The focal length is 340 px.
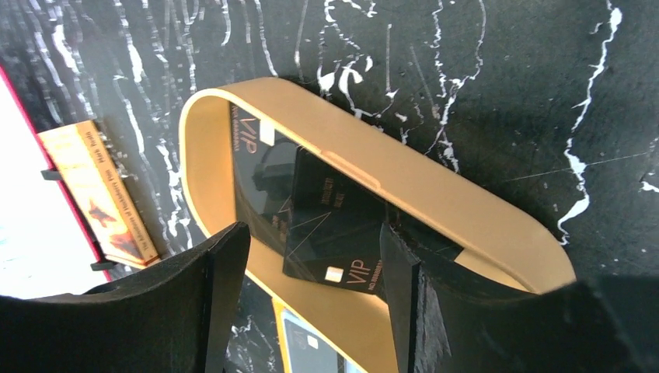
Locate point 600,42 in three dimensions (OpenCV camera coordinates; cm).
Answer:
(8.0, -4.4, 9.8)

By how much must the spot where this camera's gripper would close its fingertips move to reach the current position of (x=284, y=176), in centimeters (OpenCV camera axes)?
(-1.4, -2.4, 1.3)

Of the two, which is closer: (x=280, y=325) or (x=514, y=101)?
(x=514, y=101)

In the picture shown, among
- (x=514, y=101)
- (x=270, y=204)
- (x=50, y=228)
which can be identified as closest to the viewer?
(x=514, y=101)

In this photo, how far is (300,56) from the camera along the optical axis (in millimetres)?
162

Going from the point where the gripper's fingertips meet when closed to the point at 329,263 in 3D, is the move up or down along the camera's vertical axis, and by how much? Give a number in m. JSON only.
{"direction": "down", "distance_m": 0.019}

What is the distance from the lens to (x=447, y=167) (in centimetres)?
14.3

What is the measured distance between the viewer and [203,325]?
95 millimetres

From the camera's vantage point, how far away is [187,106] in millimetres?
157

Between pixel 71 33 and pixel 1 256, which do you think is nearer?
pixel 71 33

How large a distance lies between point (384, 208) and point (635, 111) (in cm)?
8.8

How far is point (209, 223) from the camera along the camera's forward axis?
0.665ft

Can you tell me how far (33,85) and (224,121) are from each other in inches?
15.51

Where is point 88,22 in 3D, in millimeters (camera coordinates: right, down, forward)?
(-192, -133, 265)

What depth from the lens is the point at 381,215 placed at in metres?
0.147

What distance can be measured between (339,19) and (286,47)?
0.111ft

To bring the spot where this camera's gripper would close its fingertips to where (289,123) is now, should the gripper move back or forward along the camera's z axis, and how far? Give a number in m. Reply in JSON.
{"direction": "back", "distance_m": 0.019}

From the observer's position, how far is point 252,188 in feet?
0.606

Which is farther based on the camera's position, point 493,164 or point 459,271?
point 493,164

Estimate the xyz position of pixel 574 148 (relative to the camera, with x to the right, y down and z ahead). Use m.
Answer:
(0.083, -0.014, 0.113)

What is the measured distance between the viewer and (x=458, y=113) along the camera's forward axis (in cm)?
13.1

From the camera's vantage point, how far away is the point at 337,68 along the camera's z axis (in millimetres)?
153

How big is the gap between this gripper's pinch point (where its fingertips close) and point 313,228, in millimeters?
9

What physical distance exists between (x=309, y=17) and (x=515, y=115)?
0.315 feet

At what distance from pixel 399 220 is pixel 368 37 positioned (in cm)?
7.7

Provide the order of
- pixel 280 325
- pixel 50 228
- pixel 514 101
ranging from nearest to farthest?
pixel 514 101 < pixel 280 325 < pixel 50 228

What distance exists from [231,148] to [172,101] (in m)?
0.094
